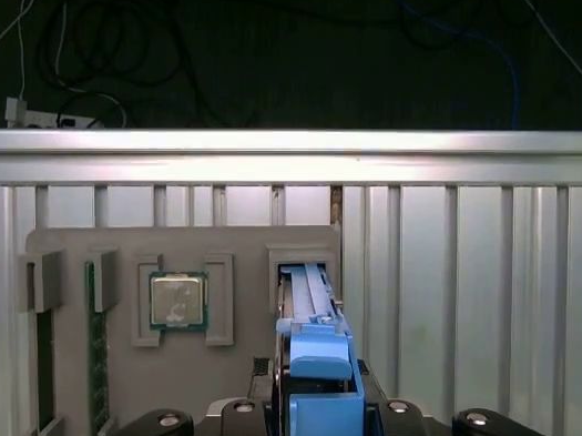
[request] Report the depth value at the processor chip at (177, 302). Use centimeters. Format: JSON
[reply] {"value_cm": 27.4}
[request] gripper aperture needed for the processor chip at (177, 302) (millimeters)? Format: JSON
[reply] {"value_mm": 35}
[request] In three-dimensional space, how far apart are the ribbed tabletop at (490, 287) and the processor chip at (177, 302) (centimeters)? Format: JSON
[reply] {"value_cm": 21.1}
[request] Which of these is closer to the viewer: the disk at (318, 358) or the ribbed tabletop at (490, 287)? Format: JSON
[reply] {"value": "disk"}
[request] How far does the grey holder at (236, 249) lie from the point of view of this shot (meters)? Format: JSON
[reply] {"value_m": 0.286}
